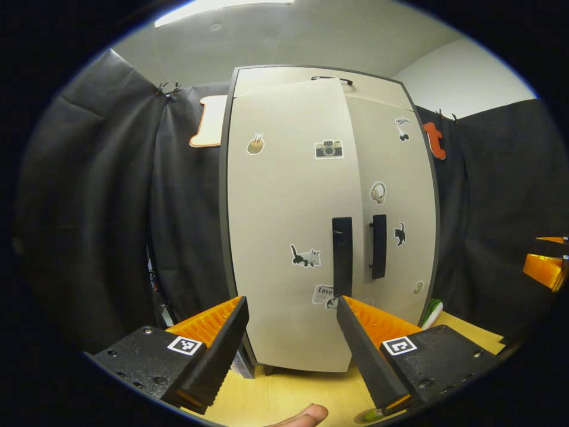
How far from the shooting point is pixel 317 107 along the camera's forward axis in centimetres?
31.1

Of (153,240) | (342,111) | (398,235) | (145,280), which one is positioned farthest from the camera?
(153,240)

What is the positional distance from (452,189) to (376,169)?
88.7 centimetres

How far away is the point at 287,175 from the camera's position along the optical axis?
1.045 feet

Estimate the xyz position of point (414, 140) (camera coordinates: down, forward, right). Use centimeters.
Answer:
(-21.4, 36.4, 32.6)

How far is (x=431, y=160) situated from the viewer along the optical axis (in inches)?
14.36

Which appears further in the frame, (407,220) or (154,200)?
(154,200)

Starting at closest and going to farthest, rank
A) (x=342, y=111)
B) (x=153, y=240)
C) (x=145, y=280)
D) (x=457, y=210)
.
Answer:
(x=342, y=111) → (x=145, y=280) → (x=153, y=240) → (x=457, y=210)

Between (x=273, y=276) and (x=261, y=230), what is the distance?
0.095 m

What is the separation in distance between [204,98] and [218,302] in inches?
39.80

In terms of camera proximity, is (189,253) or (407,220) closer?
(407,220)

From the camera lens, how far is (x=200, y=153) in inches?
26.14

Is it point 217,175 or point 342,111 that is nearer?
point 342,111

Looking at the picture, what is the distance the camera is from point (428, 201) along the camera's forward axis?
0.358 meters

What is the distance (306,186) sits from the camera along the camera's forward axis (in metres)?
0.311

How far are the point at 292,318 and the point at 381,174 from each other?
1.223ft

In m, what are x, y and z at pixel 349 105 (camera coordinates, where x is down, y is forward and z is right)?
(-0.288, 0.356, 0.148)

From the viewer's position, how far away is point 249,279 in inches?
12.83

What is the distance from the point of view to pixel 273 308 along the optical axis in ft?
1.040

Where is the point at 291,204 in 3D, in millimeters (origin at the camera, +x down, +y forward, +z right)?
(-17, 315, 11)

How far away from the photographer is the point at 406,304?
34.2cm

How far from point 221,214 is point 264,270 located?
14.0 centimetres

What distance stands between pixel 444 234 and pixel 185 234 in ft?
4.101
